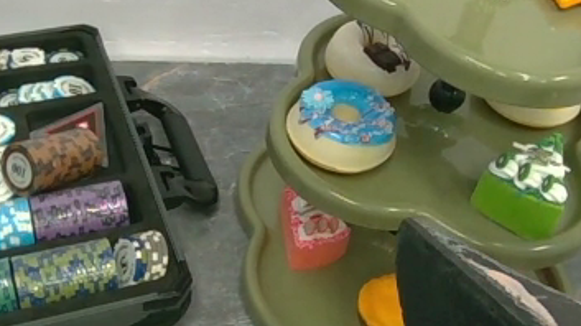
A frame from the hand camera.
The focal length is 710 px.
Question: Should the green cake be moved right or left so that it lands in the horizontal middle of the photo?
1. left
2. right
Answer: 1

Question: Which direction, right or left, gets the green cake over to the blue donut?
1. right
2. left
Answer: 2

Question: Given a 80 mm finger opening, is the blue donut too wide?
1. Yes
2. No
Answer: 2

